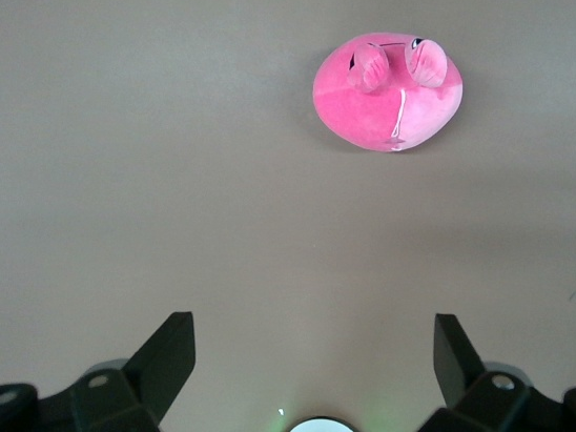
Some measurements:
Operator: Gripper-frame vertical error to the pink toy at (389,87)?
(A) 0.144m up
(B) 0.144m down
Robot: A
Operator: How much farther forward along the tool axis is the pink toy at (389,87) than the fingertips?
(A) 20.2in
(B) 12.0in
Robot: B
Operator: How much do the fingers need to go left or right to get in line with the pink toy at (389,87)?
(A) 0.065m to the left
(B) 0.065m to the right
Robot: B
